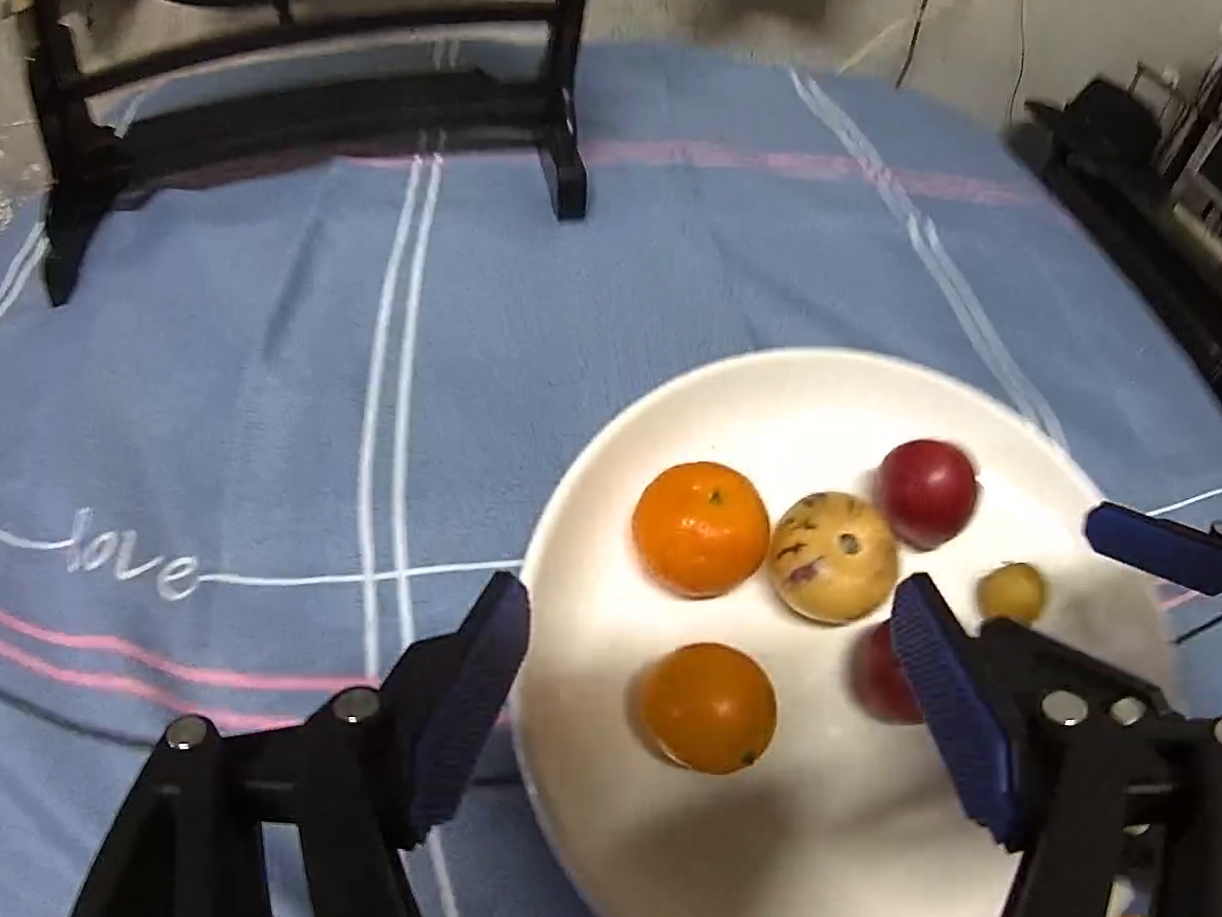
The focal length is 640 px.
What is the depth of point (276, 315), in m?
0.242
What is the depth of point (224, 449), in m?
0.199
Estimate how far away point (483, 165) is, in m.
0.362
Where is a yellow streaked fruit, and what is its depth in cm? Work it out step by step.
Location: (833, 557)
Edge pixels: (832, 491), (832, 625)
Size in pixels = 625 - 491 = 134 px
Real size: about 4.5 cm
Depth = focal length * real size / size in pixels = 640 * 4.5 / 134 = 21.5 cm
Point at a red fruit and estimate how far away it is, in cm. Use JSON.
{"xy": [880, 674], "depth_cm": 18.4}
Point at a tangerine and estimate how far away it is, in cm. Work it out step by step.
Location: (699, 529)
Edge pixels: (635, 551), (767, 508)
Size in pixels = sqrt((767 - 635)^2 + (551 - 508)^2) = 139 px
Real size: about 4.4 cm
Depth = focal length * real size / size in pixels = 640 * 4.4 / 139 = 20.3 cm
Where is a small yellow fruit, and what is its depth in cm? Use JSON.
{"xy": [1011, 593], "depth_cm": 21.4}
